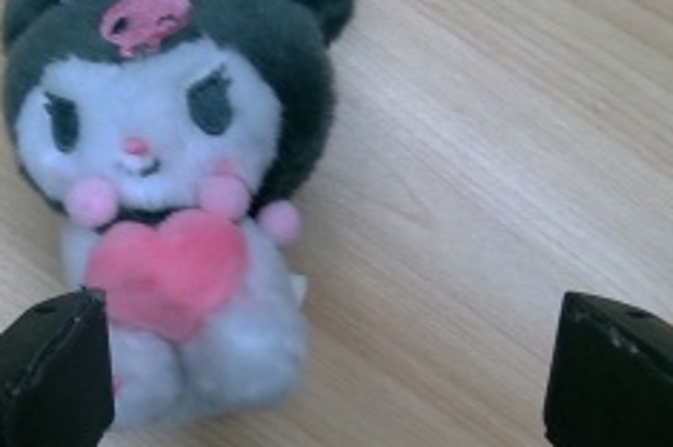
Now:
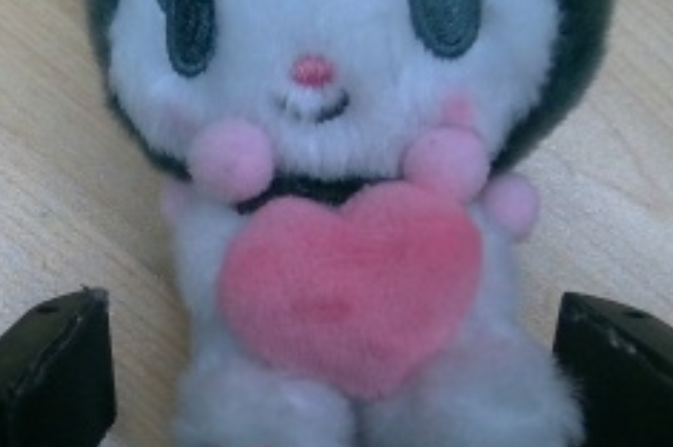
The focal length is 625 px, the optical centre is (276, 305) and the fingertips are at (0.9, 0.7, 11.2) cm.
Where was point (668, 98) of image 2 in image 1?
[431, 149]
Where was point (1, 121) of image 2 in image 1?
out of view
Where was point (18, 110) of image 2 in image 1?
out of view
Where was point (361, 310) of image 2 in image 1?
[164, 284]
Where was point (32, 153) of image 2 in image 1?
out of view
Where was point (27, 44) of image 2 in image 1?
out of view
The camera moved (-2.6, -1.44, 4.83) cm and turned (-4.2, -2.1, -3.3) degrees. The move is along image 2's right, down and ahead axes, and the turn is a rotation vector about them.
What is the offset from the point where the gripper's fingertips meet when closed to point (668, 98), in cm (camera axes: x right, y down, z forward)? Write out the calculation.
Same point in image 1: (431, 149)
Lens distortion: small
Without the rotation = (431, 149) rotated by (4.2, 2.1, 3.3) degrees = (469, 108)
Parallax in x = 469 - 668 = -199 px
Pixels from centre = 469 - 276 = 193 px
Depth = (focal length * move right - pixels from centre * move ahead) / parallax = (625 * (-2.6) - 193 * 4.83) / (-199) = (-1625 - 932.19) / (-199) = -2557.19 / (-199) = 12.9 cm
Right of the camera = (x - centre x) * depth / focal length = (668 - 276) * 12.9 / 625 = 8.1 cm
Down from the camera = (y - centre y) * depth / focal length = (98 - 305) * 12.9 / 625 = -4.3 cm
From the fingertips = (right, down, depth) - fingertips = (8.1, -4.3, 12.9) - (0.9, 0.7, 11.2) = (7.2, -5.0, 1.7) cm
If I closed now, would that point be between the fingertips? no
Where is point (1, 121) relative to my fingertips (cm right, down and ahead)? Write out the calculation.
Same point in image 1: out of view, so can't triangulate
Depth ≈ 11.8 cm
Right of the camera = (x - centre x) * depth / focal length = (1 - 276) * 11.8 / 625 = -5.2 cm
Down from the camera = (y - centre y) * depth / focal length = (121 - 305) * 11.8 / 625 = -3.5 cm
From the fingertips = (right, down, depth) - fingertips = (-5.2, -3.5, 11.8) - (0.9, 0.7, 11.2) = (-6.1, -4.2, 0.6) cm
If I closed now, would that point be between the fingertips? no
